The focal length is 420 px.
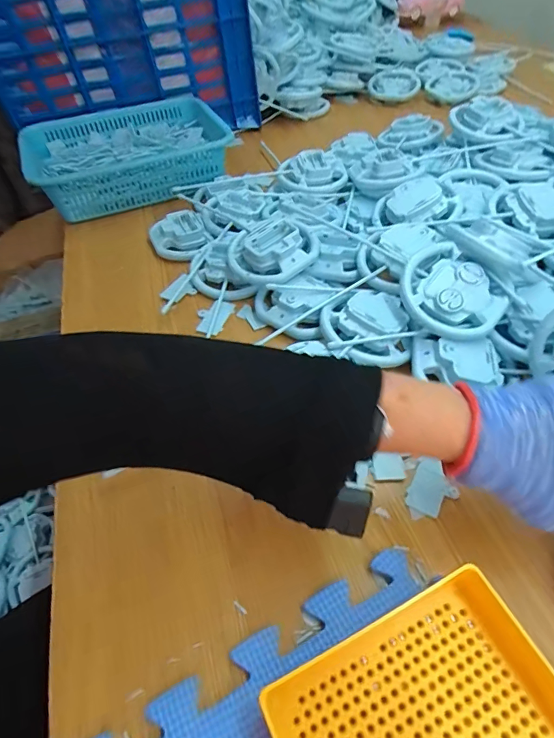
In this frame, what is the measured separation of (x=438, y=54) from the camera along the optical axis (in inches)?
44.31

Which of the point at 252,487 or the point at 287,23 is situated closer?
the point at 252,487

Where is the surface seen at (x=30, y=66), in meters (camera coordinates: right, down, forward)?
(-0.391, -0.480, 0.671)

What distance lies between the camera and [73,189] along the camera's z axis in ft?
2.023

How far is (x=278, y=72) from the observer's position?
895 mm

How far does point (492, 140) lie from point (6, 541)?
0.971m

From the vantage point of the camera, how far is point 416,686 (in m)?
0.245

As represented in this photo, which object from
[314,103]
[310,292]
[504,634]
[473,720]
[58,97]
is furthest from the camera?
[314,103]

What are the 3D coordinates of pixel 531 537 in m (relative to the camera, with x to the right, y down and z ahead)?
(0.191, 0.127, 0.317)

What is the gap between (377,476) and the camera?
1.141ft

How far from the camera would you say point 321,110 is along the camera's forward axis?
0.974m

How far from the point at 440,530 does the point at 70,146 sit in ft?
2.547

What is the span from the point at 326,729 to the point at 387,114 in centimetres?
113.7

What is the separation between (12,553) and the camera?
66.8 centimetres

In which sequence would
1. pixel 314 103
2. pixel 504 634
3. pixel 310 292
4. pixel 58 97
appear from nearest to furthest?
pixel 504 634 < pixel 310 292 < pixel 58 97 < pixel 314 103

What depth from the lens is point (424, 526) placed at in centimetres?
32.6

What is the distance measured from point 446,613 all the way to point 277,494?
132 millimetres

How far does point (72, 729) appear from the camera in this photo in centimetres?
25.2

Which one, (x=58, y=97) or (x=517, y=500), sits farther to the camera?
(x=58, y=97)

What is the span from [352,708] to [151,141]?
0.788 m

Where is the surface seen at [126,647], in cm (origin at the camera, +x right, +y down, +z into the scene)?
(-10.0, 18.5, 28.1)

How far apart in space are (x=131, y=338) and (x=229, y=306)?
0.901 feet
